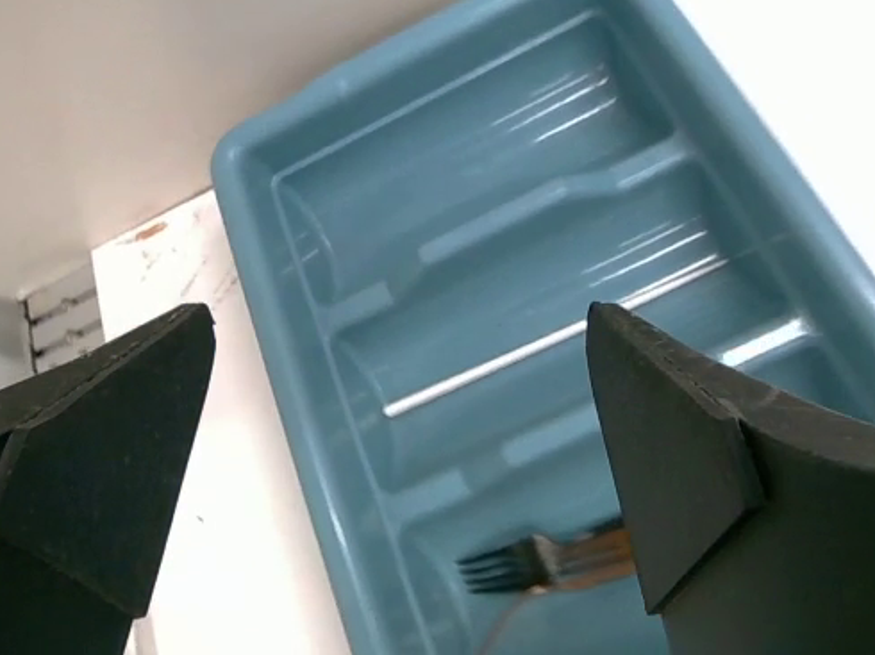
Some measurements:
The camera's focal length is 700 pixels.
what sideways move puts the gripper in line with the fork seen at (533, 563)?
right: 6.8 centimeters
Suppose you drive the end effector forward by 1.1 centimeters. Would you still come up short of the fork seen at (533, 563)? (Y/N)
Y
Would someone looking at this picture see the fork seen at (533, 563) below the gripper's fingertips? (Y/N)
Y
